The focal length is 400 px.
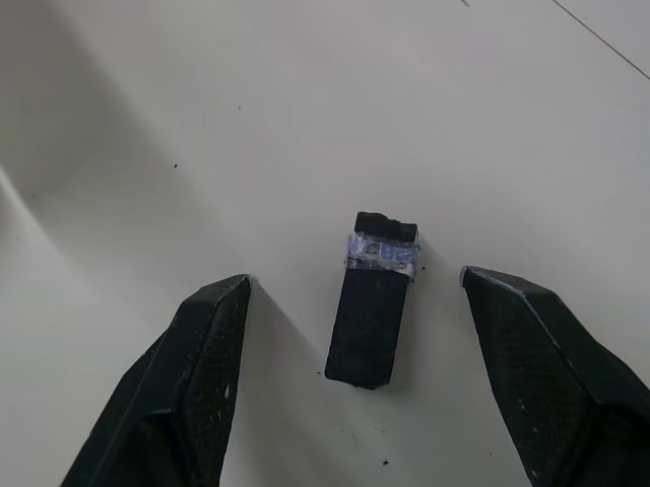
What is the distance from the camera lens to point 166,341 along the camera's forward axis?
67mm

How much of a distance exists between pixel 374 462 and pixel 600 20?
0.156m

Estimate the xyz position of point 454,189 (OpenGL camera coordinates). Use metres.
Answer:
(0.038, 0.016, -0.114)

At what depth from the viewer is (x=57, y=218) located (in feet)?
0.366

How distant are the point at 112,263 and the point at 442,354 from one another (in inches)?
3.55

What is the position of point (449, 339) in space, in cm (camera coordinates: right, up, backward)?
(3.3, -2.4, -10.2)

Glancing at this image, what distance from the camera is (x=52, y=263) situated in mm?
108

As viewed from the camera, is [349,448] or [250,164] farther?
[250,164]

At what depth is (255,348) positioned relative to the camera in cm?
10.2

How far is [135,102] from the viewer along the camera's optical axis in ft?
0.401

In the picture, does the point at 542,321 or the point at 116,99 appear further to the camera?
the point at 116,99

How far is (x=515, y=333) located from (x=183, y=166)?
9.5cm

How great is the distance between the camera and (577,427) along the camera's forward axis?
0.197 feet

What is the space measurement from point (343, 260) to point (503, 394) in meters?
0.049

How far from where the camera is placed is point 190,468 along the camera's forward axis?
2.46 inches

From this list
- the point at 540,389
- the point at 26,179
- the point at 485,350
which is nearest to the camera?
the point at 540,389

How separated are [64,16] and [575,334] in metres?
0.170

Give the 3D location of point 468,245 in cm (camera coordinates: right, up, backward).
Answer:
(4.0, 0.0, -10.9)

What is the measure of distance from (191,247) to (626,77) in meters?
0.145

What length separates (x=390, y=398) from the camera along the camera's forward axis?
99mm

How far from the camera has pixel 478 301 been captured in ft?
0.316

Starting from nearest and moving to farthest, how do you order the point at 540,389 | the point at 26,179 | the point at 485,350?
the point at 540,389 → the point at 485,350 → the point at 26,179

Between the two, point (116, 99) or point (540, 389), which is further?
point (116, 99)
